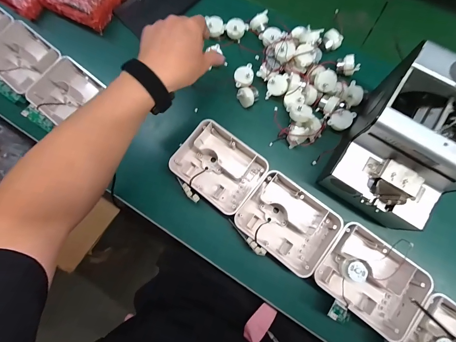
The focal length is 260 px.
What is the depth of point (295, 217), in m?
0.359
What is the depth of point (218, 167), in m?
0.387
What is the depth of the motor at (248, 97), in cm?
43.9
